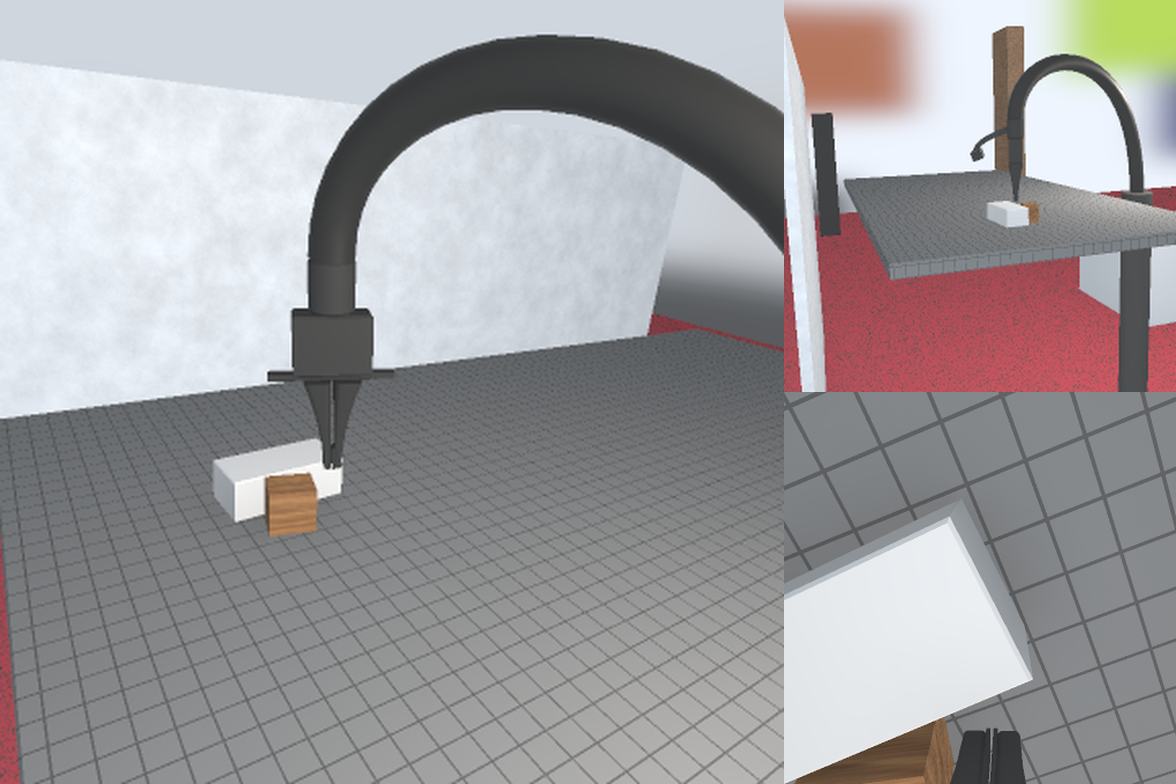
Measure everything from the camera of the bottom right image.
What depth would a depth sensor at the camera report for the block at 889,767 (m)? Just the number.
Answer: 0.139
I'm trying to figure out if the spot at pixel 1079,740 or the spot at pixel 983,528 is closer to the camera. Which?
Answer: spot at pixel 983,528
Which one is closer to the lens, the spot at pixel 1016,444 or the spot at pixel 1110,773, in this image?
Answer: spot at pixel 1016,444
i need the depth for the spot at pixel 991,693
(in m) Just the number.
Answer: 0.123
